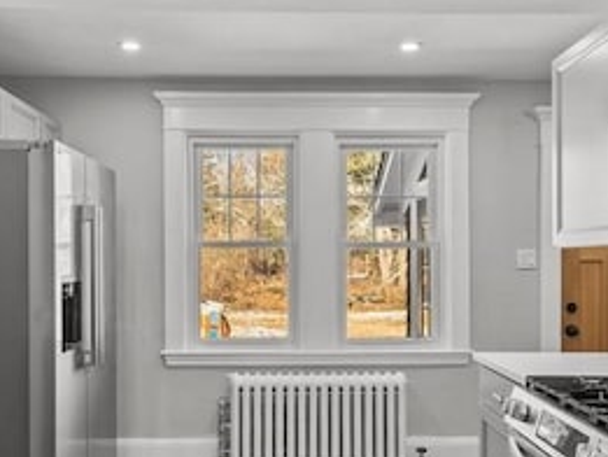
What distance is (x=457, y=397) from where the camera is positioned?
4.84 m

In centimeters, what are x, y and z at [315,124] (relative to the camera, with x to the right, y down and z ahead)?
(7, -62, 482)

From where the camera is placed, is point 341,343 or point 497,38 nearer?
point 497,38

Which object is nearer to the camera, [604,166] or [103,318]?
[604,166]

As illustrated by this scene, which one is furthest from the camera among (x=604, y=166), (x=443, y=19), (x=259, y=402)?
(x=259, y=402)

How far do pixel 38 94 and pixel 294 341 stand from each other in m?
2.16

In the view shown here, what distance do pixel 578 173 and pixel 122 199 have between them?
9.19ft

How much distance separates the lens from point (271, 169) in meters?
4.93

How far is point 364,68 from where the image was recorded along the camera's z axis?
4.65 meters

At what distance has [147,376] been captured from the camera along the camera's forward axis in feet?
15.6

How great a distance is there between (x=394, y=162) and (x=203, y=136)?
120cm

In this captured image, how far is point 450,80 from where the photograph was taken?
194 inches

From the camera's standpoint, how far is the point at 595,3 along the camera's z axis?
127 inches

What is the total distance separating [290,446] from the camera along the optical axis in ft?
14.7

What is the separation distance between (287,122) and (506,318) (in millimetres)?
1812

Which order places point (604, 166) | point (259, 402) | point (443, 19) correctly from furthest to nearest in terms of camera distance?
point (259, 402) > point (443, 19) > point (604, 166)

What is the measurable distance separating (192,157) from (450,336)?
1931mm

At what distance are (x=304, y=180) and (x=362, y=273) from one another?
2.25 ft

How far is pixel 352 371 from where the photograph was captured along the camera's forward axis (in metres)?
4.74

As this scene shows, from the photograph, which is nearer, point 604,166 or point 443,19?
point 604,166

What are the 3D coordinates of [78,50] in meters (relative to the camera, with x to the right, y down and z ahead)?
(-1.20, -0.94, 4.22)

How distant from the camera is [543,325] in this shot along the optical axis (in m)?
4.90

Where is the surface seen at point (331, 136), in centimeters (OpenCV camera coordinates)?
(17, -56, 485)
